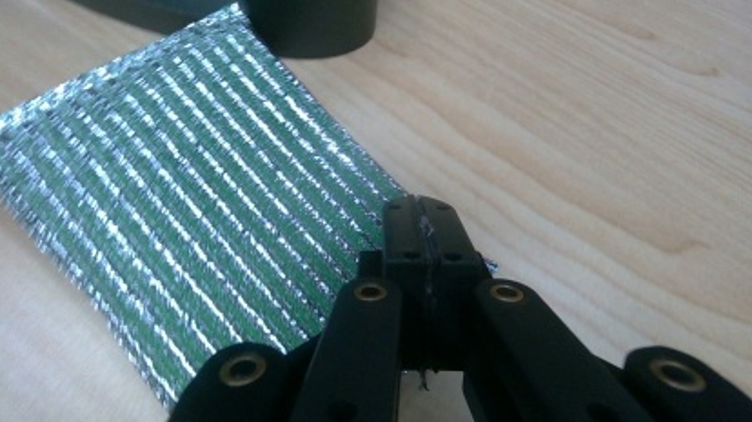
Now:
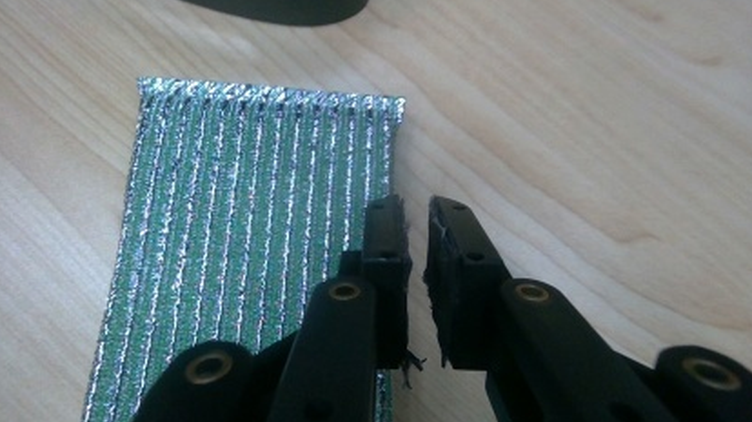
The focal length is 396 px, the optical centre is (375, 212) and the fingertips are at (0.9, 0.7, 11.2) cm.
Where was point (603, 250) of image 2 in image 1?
[655, 262]
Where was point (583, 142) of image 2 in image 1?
[609, 154]
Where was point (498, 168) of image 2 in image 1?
[529, 185]
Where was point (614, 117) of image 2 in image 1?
[633, 128]
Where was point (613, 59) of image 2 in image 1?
[618, 75]
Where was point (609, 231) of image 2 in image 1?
[657, 243]
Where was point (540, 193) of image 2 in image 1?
[578, 207]
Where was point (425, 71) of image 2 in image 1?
[440, 95]
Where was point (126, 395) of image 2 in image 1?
out of view
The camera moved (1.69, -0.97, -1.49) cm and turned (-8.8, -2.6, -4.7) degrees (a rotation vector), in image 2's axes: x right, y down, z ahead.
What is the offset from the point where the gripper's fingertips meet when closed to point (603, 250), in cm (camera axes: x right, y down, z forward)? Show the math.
Same point in image 1: (655, 262)
Lens distortion: small
Without the rotation = (655, 262) rotated by (8.8, 2.6, 4.7) degrees = (676, 226)
Disparity in x = 676 − 603 = 73 px
Pixels from centre = 676 − 375 = 301 px
Depth = (focal length × move right − pixels from centre × move ahead) ÷ disparity = (396 × 1.69 − 301 × (-1.49)) ÷ 73 = (669.24 − (-448.49)) ÷ 73 = 1117.73 ÷ 73 = 15.3 cm
Right of the camera = (x − centre x) × depth ÷ focal length = (603 − 375) × 15.3 ÷ 396 = 8.8 cm
Down from the camera = (y − centre y) × depth ÷ focal length = (250 − 212) × 15.3 ÷ 396 = 1.5 cm
From the fingertips = (right, down, depth) − fingertips = (8.8, 1.5, 15.3) − (0.9, 0.7, 11.2) = (7.9, 0.8, 4.1) cm
Between the fingers? no
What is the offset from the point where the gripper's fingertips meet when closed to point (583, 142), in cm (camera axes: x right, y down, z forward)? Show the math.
Same point in image 1: (609, 154)
Lens distortion: small
Without the rotation = (609, 154) rotated by (8.8, 2.6, 4.7) degrees = (649, 109)
Disparity in x = 649 − 583 = 66 px
Pixels from centre = 649 − 375 = 274 px
Depth = (focal length × move right − pixels from centre × move ahead) ÷ disparity = (396 × 1.69 − 274 × (-1.49)) ÷ 66 = (669.24 − (-408.26)) ÷ 66 = 1077.5 ÷ 66 = 16.3 cm
Right of the camera = (x − centre x) × depth ÷ focal length = (583 − 375) × 16.3 ÷ 396 = 8.6 cm
Down from the camera = (y − centre y) × depth ÷ focal length = (142 − 212) × 16.3 ÷ 396 = -2.9 cm
From the fingertips = (right, down, depth) − fingertips = (8.6, -2.9, 16.3) − (0.9, 0.7, 11.2) = (7.7, -3.6, 5.1) cm
Between the fingers? no
